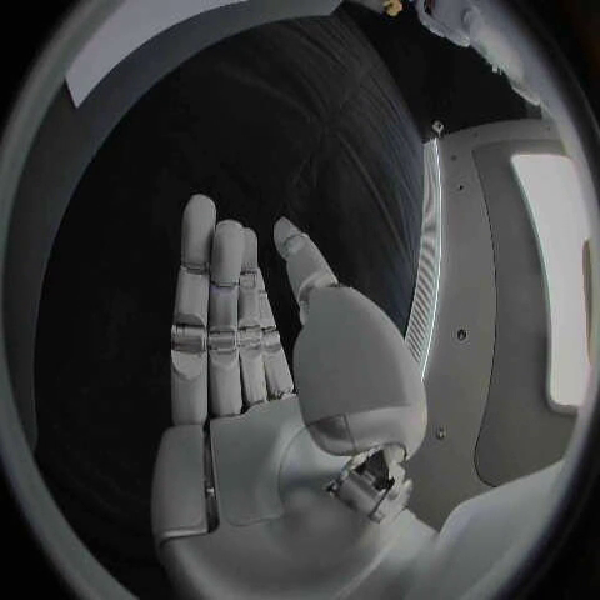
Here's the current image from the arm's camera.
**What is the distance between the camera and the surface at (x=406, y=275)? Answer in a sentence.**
The z-distance from the camera to the surface at (x=406, y=275) is 51.9 in.

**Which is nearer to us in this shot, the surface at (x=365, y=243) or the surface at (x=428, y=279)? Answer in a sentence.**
Of the surface at (x=365, y=243) and the surface at (x=428, y=279), nearest the camera position is the surface at (x=365, y=243).

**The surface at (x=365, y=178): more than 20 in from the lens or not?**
Yes.

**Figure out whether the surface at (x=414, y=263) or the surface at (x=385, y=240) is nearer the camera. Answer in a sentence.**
Of the surface at (x=385, y=240) and the surface at (x=414, y=263), the lower depth value goes to the surface at (x=385, y=240).

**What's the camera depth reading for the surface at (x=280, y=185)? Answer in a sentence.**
In this image, the depth of the surface at (x=280, y=185) is roughly 23.3 in.

